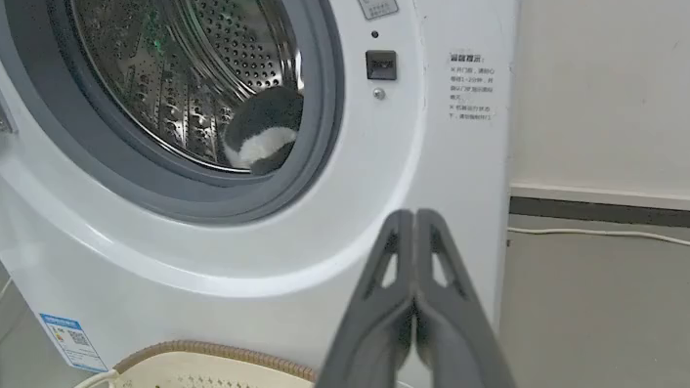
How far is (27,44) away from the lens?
0.479 meters

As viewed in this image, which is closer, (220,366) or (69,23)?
(69,23)

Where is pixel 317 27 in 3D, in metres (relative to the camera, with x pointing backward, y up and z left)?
(-0.351, 0.120, 0.019)

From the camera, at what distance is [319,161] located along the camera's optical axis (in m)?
0.415

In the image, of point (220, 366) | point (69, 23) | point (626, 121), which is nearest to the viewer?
point (69, 23)

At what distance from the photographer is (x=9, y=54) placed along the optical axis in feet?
1.549

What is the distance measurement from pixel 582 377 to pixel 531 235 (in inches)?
12.52

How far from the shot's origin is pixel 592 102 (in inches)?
31.26

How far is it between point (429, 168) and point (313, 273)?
0.178 m

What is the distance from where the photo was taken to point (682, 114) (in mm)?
746

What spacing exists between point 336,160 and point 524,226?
620 millimetres

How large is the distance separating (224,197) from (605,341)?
573mm

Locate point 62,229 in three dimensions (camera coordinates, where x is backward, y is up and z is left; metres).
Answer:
(-0.558, -0.038, 0.307)

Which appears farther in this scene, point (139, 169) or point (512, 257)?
point (512, 257)

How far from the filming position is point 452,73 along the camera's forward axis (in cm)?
31.6

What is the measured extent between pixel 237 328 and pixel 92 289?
192 mm

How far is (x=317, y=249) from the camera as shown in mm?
466

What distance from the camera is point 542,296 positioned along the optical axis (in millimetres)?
757

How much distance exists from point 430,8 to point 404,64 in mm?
51

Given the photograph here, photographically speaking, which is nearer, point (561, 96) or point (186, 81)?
point (186, 81)

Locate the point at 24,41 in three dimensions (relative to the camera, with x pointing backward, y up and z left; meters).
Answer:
(-0.474, 0.142, 0.295)

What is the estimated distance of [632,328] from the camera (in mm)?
673

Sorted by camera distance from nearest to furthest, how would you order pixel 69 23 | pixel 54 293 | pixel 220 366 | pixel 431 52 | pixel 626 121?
pixel 431 52 < pixel 69 23 < pixel 220 366 < pixel 54 293 < pixel 626 121
